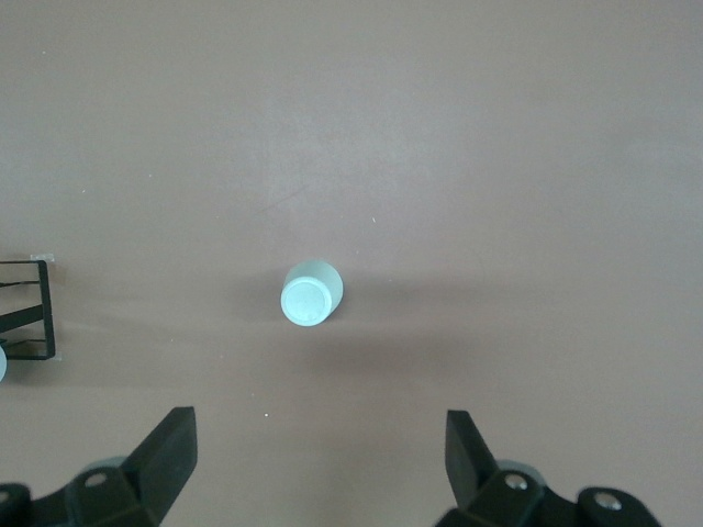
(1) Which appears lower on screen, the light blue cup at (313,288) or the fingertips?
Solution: In the photo, the fingertips appear lower than the light blue cup at (313,288).
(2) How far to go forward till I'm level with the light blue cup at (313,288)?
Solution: Roughly 0.297 meters.
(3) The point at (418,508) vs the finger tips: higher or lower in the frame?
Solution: In the frame, the point at (418,508) appears lower than the finger tips.
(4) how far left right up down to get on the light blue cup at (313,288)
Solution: Needs 0.030 meters left and 0.001 meters up to point at the light blue cup at (313,288).
